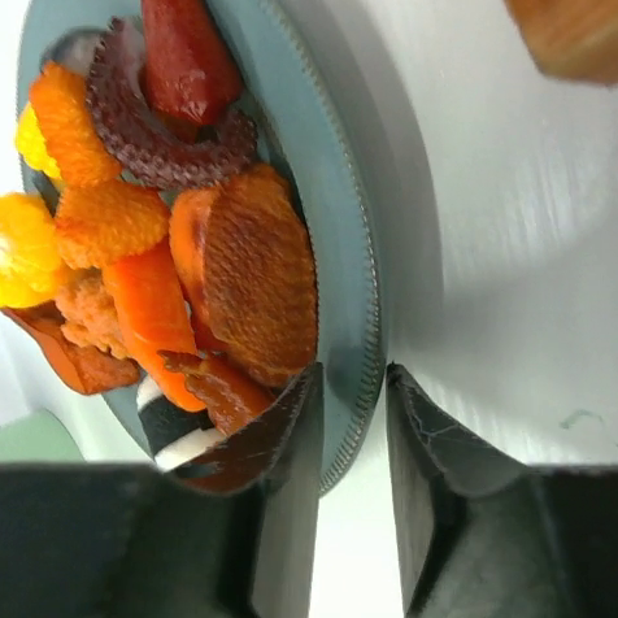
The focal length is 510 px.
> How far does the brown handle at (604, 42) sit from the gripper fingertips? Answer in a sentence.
The Euclidean distance from the gripper fingertips to the brown handle at (604, 42) is 10.0 cm.
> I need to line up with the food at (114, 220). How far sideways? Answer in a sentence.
The off-center distance of the food at (114, 220) from the gripper centerline is 7.3 cm to the left.
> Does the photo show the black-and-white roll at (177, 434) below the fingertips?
Yes.
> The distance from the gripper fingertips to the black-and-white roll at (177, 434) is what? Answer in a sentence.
From the end effector fingertips to the black-and-white roll at (177, 434) it is 8.1 cm.
